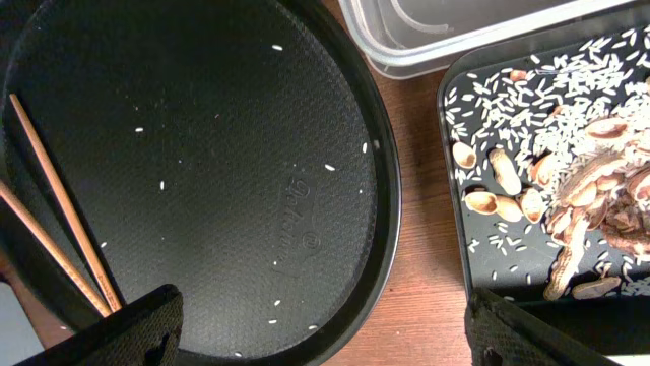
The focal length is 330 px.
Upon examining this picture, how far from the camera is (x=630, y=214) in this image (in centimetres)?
19.3

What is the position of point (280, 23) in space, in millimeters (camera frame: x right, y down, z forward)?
(-27, -103, 214)

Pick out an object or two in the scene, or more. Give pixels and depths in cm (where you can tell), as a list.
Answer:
- black rectangular tray [445, 121]: 21.2 cm
- round tray [203, 153]: 25.3 cm
- clear tub [458, 37]

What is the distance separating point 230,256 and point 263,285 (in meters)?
0.036

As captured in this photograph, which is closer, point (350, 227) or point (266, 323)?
point (350, 227)

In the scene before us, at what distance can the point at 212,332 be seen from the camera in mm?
299

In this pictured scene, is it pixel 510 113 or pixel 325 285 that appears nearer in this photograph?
pixel 510 113

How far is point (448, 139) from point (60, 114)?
1.008ft

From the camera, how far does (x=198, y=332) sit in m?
0.302

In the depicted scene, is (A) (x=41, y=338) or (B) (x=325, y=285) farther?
(A) (x=41, y=338)

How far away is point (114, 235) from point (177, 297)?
247 mm

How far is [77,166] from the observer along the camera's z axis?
0.925ft

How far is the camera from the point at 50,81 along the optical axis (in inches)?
10.46

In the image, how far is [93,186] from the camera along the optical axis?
28.4cm

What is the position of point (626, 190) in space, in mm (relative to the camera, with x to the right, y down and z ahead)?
(181, 5, 194)

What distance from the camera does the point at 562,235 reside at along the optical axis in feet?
0.690

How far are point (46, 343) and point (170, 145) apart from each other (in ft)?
0.946

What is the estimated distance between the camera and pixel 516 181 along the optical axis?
21.0 centimetres
